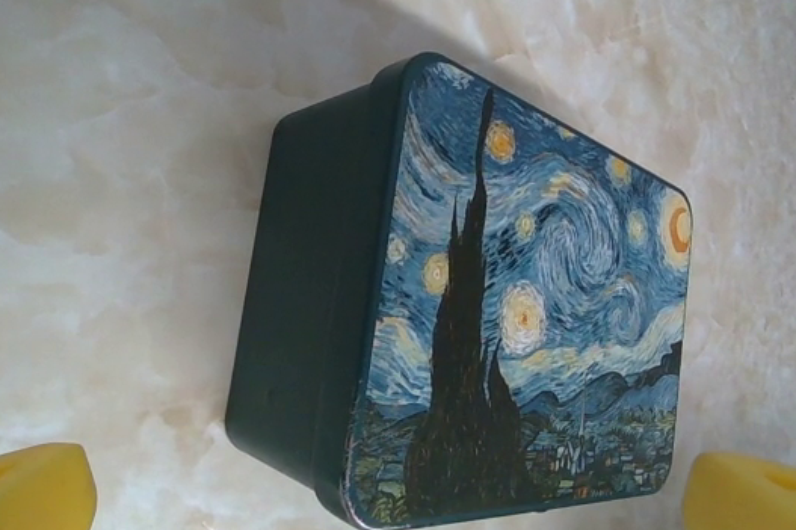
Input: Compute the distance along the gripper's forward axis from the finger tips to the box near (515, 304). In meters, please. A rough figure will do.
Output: 0.09 meters
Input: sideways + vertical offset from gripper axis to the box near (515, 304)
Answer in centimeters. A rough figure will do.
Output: 4 centimeters to the right and 2 centimeters down
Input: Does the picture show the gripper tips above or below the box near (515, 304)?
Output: below
